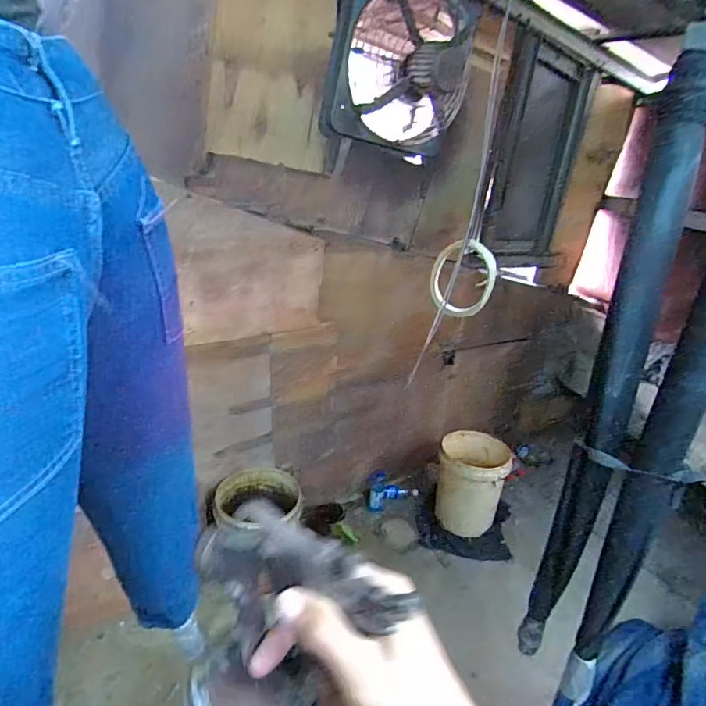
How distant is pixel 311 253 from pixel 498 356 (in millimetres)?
1414

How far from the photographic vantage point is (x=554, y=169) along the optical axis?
234.1cm

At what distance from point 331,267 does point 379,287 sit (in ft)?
0.686

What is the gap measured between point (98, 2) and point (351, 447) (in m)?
1.725

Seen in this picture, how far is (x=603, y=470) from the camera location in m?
1.043

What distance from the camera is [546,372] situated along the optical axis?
262.6cm

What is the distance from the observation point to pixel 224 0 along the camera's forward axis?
1.344m

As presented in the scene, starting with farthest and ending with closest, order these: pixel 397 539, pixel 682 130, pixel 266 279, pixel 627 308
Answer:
pixel 397 539, pixel 266 279, pixel 627 308, pixel 682 130

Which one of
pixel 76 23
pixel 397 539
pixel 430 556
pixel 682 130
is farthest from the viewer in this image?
pixel 397 539

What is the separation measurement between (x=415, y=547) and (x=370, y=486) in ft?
1.153

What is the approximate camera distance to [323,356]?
197.2cm

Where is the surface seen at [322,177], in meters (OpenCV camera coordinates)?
(-0.105, -0.595, 1.713)

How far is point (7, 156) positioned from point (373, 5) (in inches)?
102.48

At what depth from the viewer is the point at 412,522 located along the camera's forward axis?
2297mm

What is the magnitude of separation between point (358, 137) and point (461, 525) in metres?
1.626

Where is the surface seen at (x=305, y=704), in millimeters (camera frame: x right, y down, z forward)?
(-28, 212, 304)

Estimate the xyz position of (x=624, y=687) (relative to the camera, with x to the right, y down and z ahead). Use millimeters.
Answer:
(739, 911, 1374)

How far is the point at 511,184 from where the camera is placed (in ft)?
7.494

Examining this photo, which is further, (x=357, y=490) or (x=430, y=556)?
(x=357, y=490)

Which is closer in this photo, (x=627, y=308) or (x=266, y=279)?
(x=627, y=308)

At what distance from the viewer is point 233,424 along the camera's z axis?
1762 millimetres

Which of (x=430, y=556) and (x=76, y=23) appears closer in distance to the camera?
(x=76, y=23)

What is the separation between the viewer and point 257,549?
28.5cm
